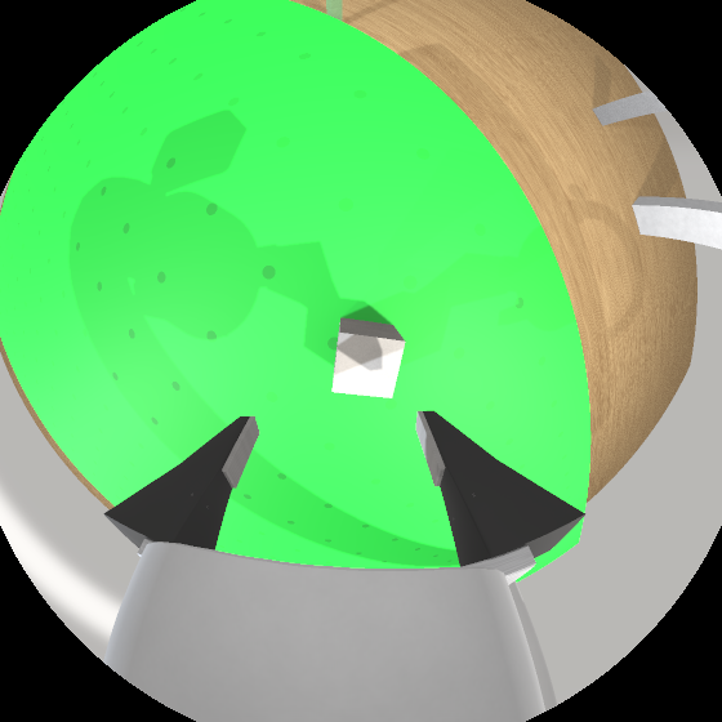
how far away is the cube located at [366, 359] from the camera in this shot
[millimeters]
121 mm
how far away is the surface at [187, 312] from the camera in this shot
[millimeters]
135 mm
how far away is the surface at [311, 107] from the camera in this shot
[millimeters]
90 mm
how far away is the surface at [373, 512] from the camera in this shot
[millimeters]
221 mm
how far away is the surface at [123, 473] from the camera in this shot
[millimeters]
199 mm
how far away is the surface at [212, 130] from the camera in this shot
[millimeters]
88 mm
